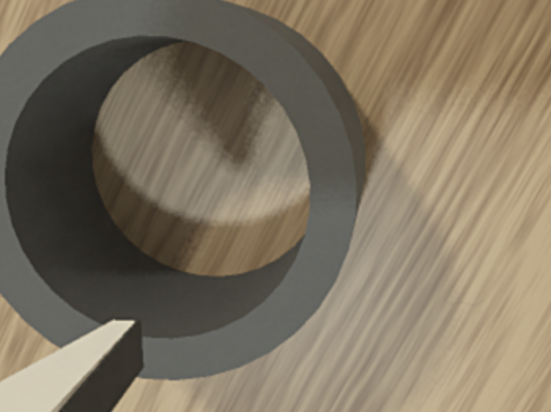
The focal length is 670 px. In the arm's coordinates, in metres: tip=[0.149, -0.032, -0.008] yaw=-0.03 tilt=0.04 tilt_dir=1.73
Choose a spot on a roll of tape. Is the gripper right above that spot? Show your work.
Roll of tape: at (65, 214)
Spot straight below the gripper: (389, 246)
Gap right in the image ≈ -0.092 m
Gap up in the image ≈ 0.013 m
Image right, in the arm's axes = (cos(yaw), sin(yaw)) = (cos(-0.03), sin(-0.03)) = (1.000, -0.030)
Image up, in the arm's axes = (-sin(yaw), cos(yaw)) = (0.030, 1.000)
Move = gap right × image right + gap up × image up = -0.092 × (1.000, -0.030) + 0.013 × (0.030, 1.000) = (-0.092, 0.016) m
New position = tip + move = (0.149, -0.032) + (-0.092, 0.016) = (0.057, -0.016) m
Length of the move = √((-0.092)² + 0.016²) = 0.093 m
Lined up (within 0.02 m)? 0.093 ≥ 0.02, so no
